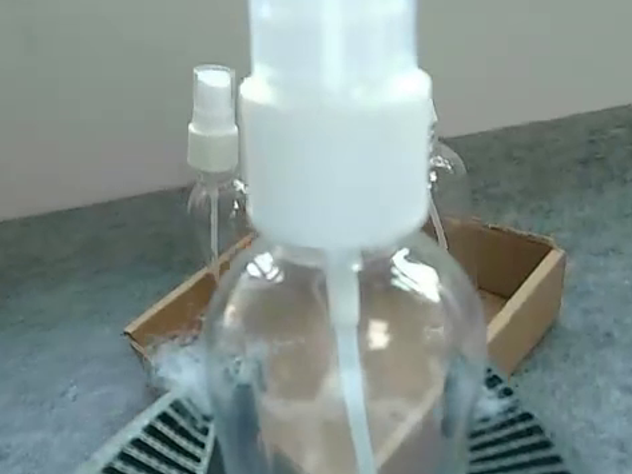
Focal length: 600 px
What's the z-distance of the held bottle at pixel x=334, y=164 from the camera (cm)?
Approximately 7.1 cm

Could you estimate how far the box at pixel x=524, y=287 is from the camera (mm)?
Approximately 253 mm

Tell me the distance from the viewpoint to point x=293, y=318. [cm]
Approximately 7.9 cm

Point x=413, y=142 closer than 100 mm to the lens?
Yes

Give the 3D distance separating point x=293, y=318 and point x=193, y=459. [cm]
Approximately 3.0 cm

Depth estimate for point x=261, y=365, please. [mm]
Approximately 81 mm

